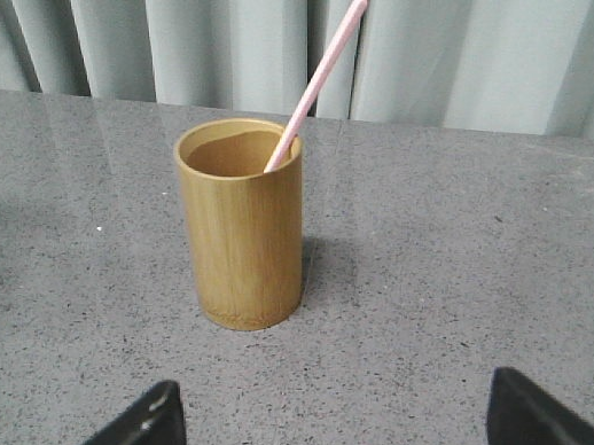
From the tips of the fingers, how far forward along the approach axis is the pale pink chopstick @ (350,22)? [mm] Still 269 mm.
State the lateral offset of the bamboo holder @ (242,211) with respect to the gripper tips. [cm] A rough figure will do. Approximately 6 cm left.
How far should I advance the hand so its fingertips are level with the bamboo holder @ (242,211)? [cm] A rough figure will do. Roughly 23 cm.
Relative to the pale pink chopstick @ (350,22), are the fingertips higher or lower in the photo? The fingertips are lower in the photo.
